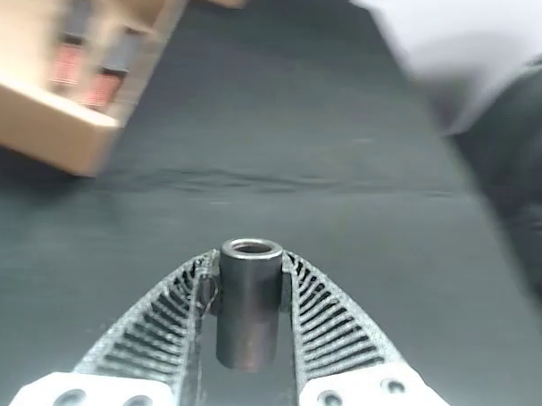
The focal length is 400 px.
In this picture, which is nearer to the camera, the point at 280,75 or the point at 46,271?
the point at 46,271

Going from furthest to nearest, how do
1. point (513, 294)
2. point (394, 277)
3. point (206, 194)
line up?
point (513, 294), point (394, 277), point (206, 194)

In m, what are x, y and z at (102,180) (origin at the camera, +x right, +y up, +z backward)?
(-0.090, 0.012, -0.216)

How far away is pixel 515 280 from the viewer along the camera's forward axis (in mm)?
396

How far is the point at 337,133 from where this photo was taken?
36.3 centimetres

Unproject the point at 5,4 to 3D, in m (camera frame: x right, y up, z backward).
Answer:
(-0.156, 0.117, -0.234)

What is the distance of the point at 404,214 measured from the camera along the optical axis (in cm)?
35.4

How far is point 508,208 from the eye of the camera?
597 millimetres

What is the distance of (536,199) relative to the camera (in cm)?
58.7

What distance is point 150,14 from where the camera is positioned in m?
0.292

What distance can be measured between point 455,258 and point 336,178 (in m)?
0.133

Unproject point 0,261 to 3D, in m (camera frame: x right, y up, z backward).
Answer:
(-0.115, -0.025, -0.172)

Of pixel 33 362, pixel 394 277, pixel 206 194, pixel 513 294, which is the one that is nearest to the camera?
pixel 33 362

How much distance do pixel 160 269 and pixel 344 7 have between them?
0.460 metres

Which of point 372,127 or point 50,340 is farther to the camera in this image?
point 372,127

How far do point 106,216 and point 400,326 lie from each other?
0.202 metres

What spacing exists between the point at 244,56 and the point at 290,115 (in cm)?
6.5

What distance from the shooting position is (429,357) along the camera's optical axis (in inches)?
11.00

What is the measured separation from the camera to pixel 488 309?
34.6 centimetres

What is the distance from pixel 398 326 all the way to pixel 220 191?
0.496 ft

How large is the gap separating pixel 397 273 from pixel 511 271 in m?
0.168

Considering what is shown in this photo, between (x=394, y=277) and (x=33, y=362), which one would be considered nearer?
(x=33, y=362)

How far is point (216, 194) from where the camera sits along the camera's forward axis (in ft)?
0.825
